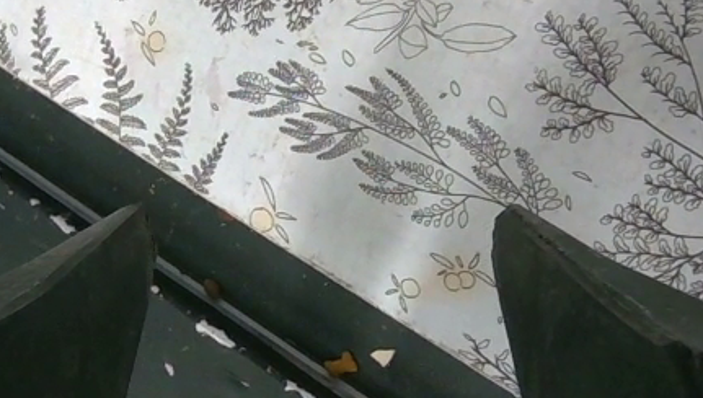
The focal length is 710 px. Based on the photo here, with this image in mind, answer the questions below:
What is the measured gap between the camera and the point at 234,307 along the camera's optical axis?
0.234 m

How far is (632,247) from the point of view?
0.187 meters

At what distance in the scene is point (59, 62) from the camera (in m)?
0.253

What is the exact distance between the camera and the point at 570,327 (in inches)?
4.21

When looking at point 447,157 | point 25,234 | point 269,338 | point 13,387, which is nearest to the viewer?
point 13,387

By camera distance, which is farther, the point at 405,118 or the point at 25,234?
the point at 25,234

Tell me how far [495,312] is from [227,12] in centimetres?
12.5

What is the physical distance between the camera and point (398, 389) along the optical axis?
0.708ft

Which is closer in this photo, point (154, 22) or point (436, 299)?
point (436, 299)

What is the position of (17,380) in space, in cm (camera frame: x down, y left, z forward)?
(2.2, 4.1, 8.7)

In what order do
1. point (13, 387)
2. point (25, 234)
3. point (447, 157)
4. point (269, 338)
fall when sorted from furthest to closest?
point (25, 234) → point (269, 338) → point (447, 157) → point (13, 387)

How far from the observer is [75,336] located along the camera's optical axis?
0.106 metres

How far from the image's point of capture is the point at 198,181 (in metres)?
0.233

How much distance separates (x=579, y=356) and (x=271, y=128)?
14.0cm

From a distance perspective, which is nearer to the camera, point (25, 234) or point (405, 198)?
point (405, 198)

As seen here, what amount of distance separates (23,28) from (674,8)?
0.734 feet

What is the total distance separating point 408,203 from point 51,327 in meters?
0.126

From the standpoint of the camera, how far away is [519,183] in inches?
7.72

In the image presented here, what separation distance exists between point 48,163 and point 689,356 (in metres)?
0.241

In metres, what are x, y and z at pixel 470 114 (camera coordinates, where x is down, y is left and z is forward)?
(-0.024, -0.033, 0.200)

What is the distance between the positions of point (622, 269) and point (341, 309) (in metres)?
0.123

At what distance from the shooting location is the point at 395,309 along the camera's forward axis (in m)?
0.210

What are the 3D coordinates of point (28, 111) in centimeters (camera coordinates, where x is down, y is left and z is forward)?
(-3.3, 12.4, 26.4)
